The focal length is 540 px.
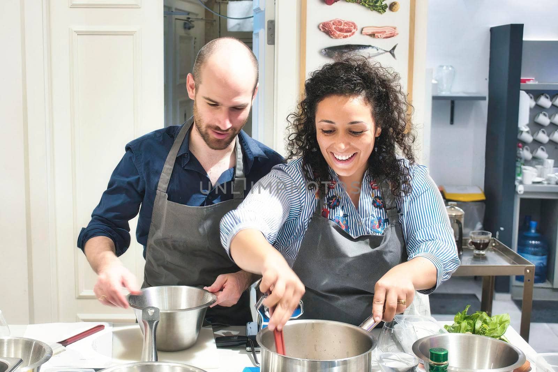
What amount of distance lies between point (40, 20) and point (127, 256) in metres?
1.23

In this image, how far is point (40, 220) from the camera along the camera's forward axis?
270 cm

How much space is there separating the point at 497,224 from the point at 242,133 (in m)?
2.93

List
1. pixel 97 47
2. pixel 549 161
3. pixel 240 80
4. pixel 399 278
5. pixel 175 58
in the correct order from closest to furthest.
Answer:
pixel 399 278
pixel 240 80
pixel 97 47
pixel 175 58
pixel 549 161

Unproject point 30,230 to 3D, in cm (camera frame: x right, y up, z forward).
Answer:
(-125, -22, 270)

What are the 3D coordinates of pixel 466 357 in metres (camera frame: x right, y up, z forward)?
(0.41, -0.37, 1.16)

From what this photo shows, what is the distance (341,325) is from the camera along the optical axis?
1.18 metres

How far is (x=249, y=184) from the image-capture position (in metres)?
1.71

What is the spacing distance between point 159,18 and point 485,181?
9.48 feet

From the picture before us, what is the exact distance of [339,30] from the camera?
9.04ft

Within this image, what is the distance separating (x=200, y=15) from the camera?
10.9 ft

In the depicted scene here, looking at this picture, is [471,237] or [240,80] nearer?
[240,80]

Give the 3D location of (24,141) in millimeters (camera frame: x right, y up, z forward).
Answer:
(-1243, 219, 2619)

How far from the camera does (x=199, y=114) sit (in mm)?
1641

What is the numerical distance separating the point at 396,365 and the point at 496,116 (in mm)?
3523

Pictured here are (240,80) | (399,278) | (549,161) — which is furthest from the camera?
(549,161)

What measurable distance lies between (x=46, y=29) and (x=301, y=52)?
1258 mm

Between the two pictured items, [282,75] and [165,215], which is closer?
[165,215]

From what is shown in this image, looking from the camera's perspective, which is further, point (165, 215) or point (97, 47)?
point (97, 47)

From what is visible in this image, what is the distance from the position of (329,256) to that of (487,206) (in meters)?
3.18

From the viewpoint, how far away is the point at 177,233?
1617 millimetres

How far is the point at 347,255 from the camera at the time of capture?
1.45 m

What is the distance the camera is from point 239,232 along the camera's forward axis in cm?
137
